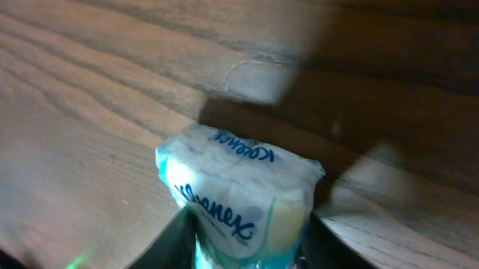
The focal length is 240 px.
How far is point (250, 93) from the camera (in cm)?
8.1
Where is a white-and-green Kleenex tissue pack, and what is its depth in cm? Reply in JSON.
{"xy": [238, 179], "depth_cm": 6.9}
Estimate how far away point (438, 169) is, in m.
0.066
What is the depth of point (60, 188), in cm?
18.9
